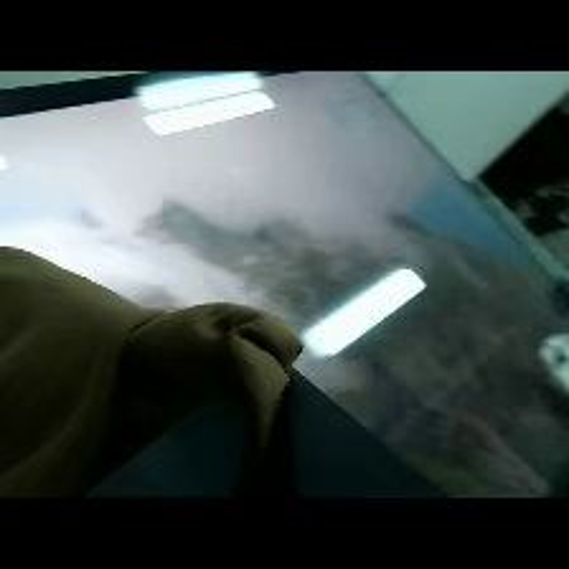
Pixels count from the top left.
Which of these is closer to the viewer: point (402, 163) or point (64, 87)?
It's point (64, 87).

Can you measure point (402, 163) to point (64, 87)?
That's roughly 53.8 centimeters.

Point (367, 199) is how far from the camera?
Looks like 92.0 centimeters.

